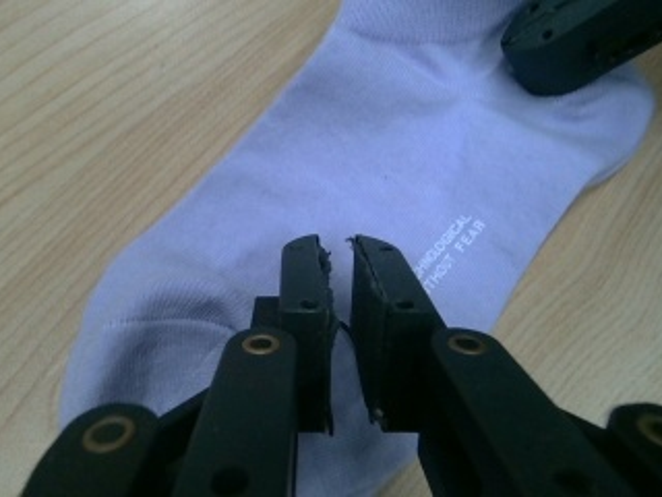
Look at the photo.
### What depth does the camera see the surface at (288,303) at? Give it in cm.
Estimated at 7.6 cm.

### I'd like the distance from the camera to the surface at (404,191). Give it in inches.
I'd say 4.5 in.

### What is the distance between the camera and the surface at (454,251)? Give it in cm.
10.8 cm from the camera.

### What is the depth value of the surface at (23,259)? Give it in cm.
The depth is 11.1 cm.

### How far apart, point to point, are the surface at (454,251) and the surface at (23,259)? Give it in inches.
Just about 4.3 in.

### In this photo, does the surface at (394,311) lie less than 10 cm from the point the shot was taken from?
yes

